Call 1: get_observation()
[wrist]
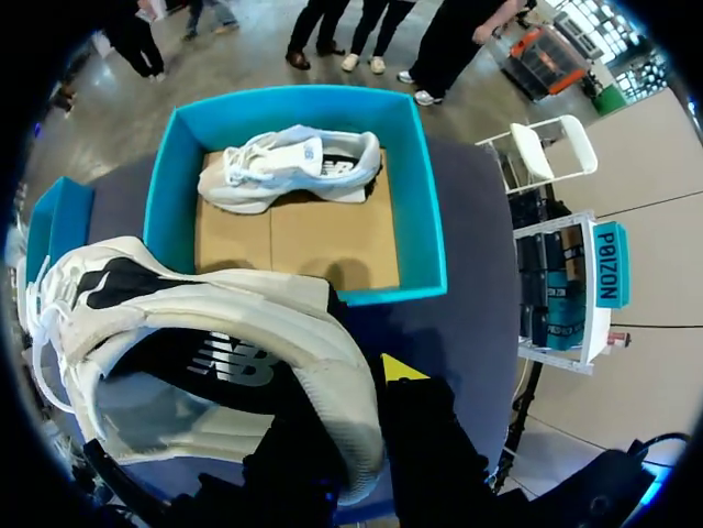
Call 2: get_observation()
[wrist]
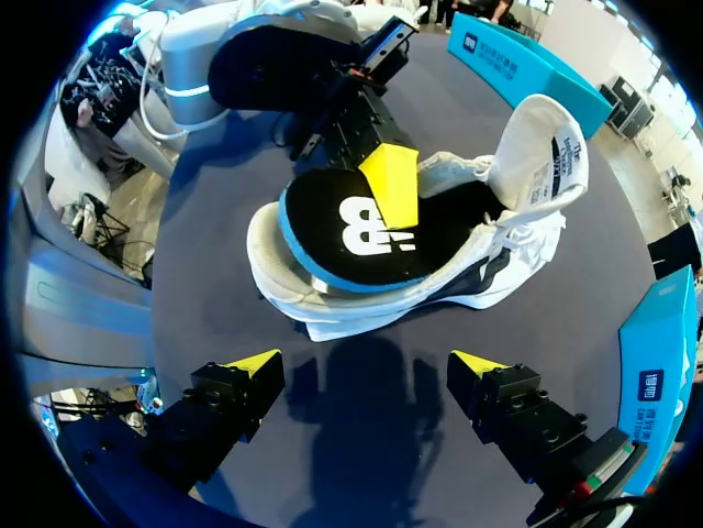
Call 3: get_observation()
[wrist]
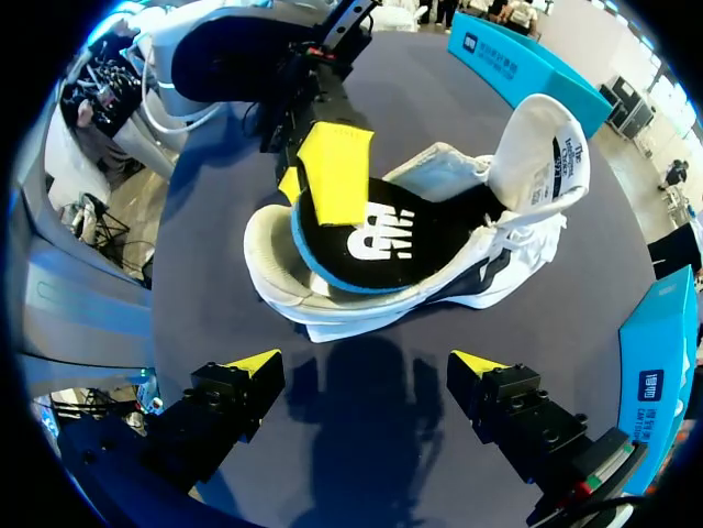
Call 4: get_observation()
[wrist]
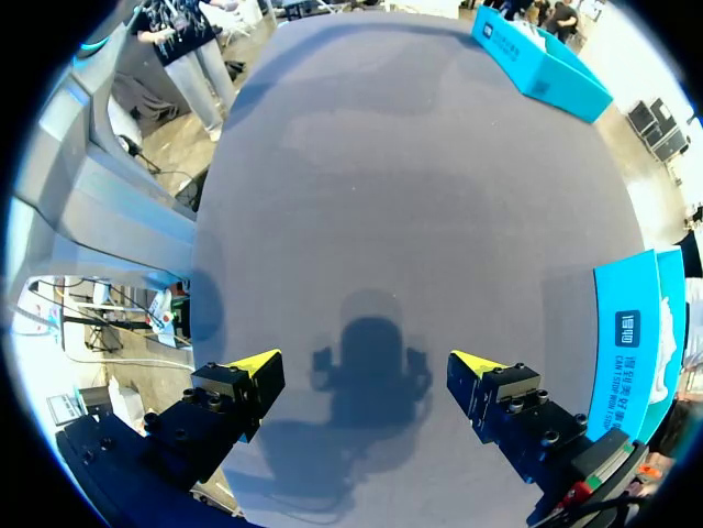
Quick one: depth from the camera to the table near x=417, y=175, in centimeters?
28.4 cm
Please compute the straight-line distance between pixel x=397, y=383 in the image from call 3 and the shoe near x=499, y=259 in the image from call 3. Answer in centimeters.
13.1 cm
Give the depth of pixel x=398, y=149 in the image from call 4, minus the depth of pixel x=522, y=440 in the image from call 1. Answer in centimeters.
-95.3 cm
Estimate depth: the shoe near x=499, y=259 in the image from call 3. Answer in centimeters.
14.6 cm
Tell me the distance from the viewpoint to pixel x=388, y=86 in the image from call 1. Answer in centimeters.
125.4 cm
